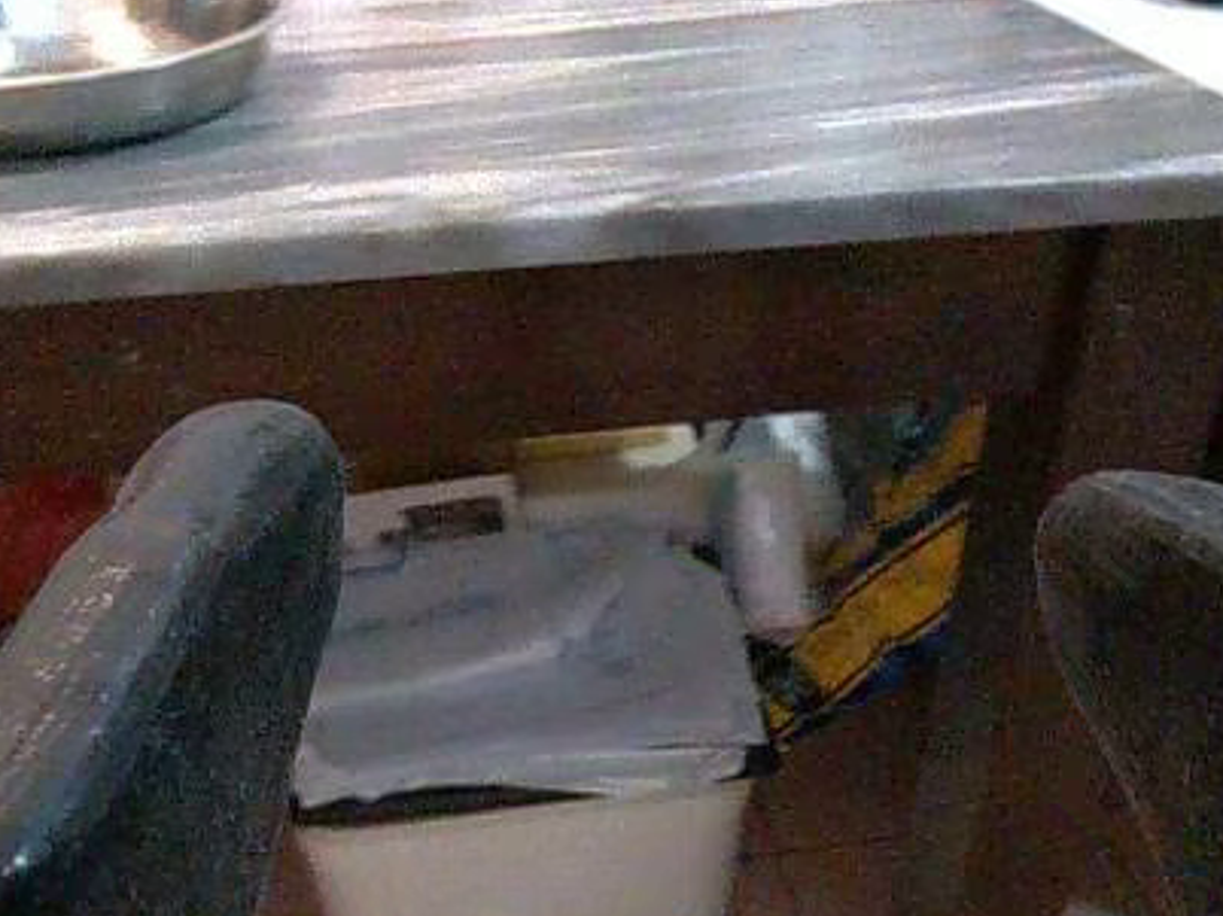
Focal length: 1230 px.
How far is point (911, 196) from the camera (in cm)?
37.6
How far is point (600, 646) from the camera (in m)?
0.886
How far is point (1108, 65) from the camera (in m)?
0.493
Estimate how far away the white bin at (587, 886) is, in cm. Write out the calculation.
Physical span: about 30.4 cm
Edge pixels: (325, 912), (731, 872)
Apparent span = sqrt((731 - 325)^2 + (912 - 872)^2) = 408 px
Depth = focal length * physical span / apparent span = 1230 * 30.4 / 408 = 91.6 cm
